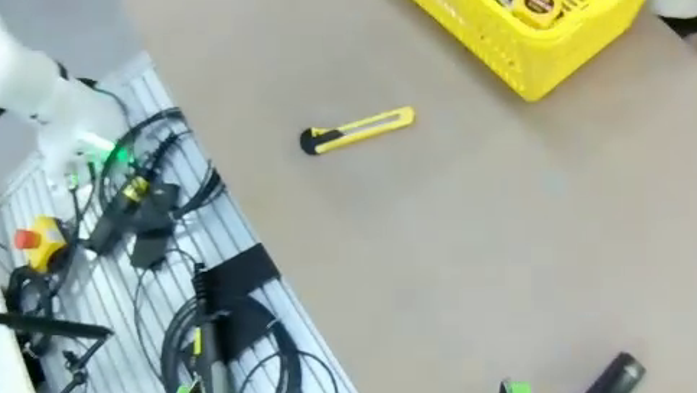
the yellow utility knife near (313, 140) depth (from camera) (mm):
638
